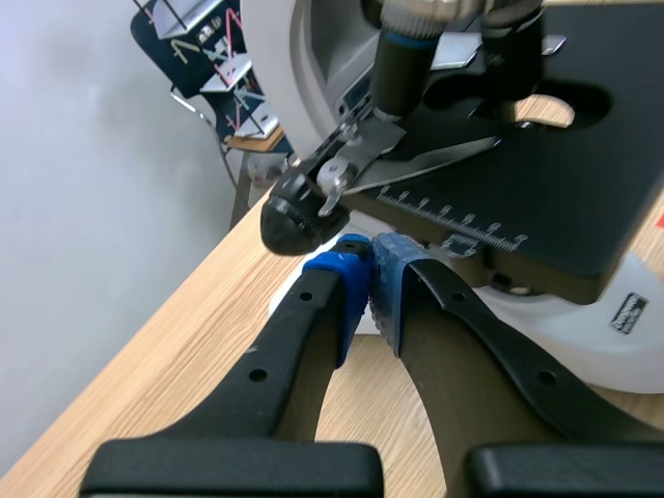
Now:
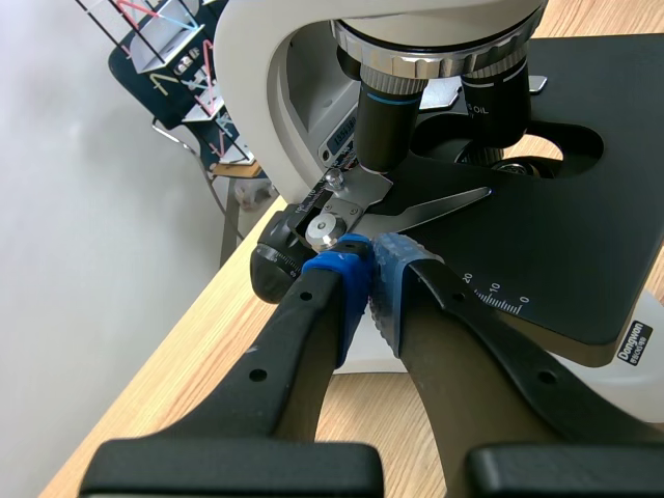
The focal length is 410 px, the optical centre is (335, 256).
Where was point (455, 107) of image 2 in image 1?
[472, 66]
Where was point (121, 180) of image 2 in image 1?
[137, 145]
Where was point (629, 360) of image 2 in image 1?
[622, 329]
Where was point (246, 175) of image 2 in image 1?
[260, 149]
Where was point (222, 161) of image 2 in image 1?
[237, 134]
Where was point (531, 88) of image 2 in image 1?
[548, 48]
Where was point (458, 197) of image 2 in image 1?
[467, 146]
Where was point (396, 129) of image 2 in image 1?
[413, 70]
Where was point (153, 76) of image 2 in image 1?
[174, 42]
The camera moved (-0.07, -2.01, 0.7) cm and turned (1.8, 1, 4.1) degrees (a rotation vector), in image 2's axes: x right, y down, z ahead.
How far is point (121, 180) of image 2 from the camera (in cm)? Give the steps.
Same point in image 1: (137, 145)
Lens distortion: small
With the camera's turn undone = (137, 145) rotated by (-1.8, -1, -4.1) degrees = (123, 172)
Disparity in y = 172 - 180 = -8 px, too small to triangulate
Estimated depth: about 118.6 cm
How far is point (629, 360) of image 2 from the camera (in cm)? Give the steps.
Same point in image 1: (622, 329)
Lens distortion: small
With the camera's turn undone = (622, 329) rotated by (-1.8, -1, -4.1) degrees = (618, 321)
Disparity in y = 321 - 360 = -39 px
Pixels from centre = 321 - 256 = 65 px
Depth = (focal length * move down - pixels from centre * move ahead) / disparity = (410 * (-2.01) - 65 * 0.7) / (-39) = (-824.1 - 45.5) / (-39) = -869.6 / (-39) = 22.3 cm
